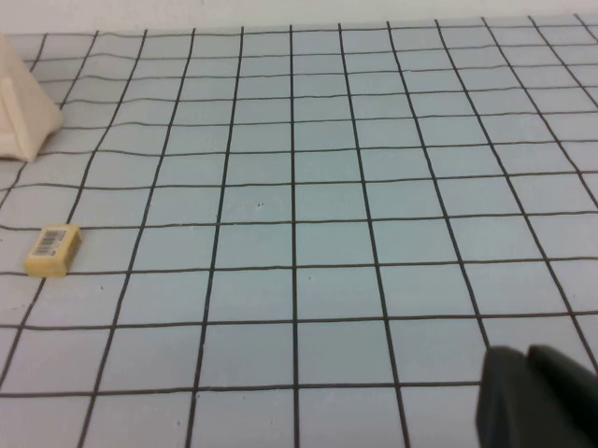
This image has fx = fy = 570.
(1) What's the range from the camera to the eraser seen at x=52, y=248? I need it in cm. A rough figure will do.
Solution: Depth: 34 cm.
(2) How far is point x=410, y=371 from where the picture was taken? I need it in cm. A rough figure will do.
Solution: Somewhere near 29 cm.
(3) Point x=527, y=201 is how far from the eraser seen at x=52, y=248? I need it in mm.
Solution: That's roughly 307 mm.
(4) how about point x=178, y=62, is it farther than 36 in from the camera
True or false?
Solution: false
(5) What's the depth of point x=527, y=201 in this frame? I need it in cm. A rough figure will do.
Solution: Point x=527, y=201 sits about 39 cm away.
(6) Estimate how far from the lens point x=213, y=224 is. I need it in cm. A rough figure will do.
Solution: 37 cm from the camera.
